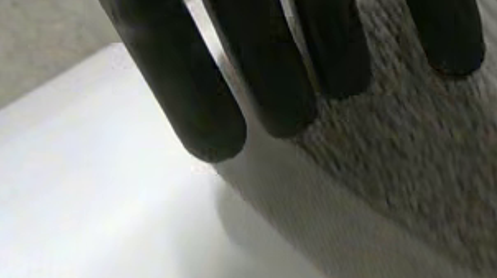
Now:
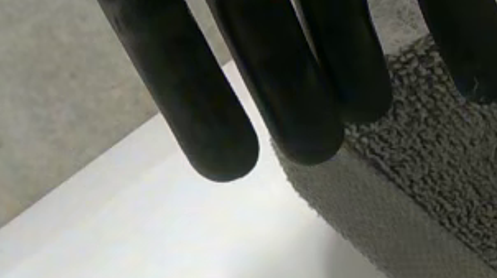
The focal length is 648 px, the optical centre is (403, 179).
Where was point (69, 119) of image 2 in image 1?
[8, 48]
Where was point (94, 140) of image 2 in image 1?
[32, 72]
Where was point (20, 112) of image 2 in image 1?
out of view
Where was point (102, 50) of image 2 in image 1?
out of view
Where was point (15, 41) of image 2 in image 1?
out of view
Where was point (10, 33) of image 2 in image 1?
out of view
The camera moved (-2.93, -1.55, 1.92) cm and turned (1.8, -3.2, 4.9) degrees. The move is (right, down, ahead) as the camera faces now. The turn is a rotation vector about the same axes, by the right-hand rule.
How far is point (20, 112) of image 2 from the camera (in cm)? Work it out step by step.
Same point in image 1: out of view, so can't triangulate
Depth: about 54.5 cm
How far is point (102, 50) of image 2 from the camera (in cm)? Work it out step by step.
Same point in image 1: out of view, so can't triangulate
Depth: about 55.5 cm
